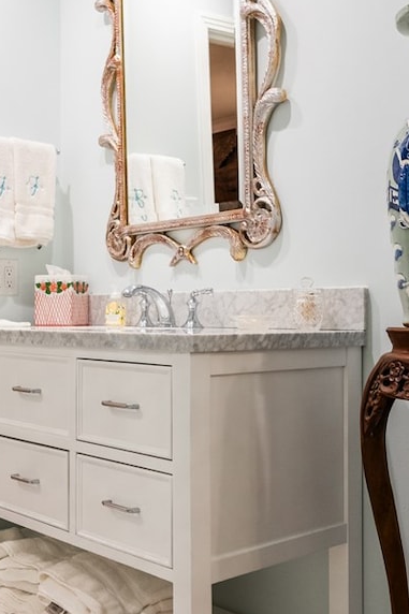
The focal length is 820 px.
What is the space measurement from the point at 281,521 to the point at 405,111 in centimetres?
93

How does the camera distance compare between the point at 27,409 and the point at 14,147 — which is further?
the point at 14,147

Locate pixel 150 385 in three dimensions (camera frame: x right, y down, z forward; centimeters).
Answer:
(-11, 16, 162)

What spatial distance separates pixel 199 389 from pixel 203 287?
813 millimetres

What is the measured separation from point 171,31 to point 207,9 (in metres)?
0.18

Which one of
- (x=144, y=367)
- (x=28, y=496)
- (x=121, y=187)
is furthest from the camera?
(x=121, y=187)

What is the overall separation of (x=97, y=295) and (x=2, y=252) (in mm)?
356

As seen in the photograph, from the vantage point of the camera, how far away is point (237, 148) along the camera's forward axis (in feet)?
7.13

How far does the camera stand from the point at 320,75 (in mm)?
1992

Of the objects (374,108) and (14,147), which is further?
(14,147)

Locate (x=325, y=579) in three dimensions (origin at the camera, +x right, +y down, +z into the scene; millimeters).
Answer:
(295, 665, 2005)

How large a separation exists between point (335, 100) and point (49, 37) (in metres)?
1.33

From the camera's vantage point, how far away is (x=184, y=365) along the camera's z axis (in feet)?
5.03

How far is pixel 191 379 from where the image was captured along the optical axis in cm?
152

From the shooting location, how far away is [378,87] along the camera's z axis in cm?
187

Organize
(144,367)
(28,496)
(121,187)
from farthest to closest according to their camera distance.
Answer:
(121,187) → (28,496) → (144,367)

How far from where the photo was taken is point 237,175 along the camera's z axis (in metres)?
2.18

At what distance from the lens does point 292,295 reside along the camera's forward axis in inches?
80.3

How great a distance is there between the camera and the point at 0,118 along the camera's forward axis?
2.71 meters

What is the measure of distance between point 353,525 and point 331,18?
3.90 feet

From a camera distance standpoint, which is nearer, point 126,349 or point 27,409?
point 126,349

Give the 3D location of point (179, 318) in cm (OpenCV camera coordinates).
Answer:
(-7, 3, 234)

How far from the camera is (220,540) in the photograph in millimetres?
1583
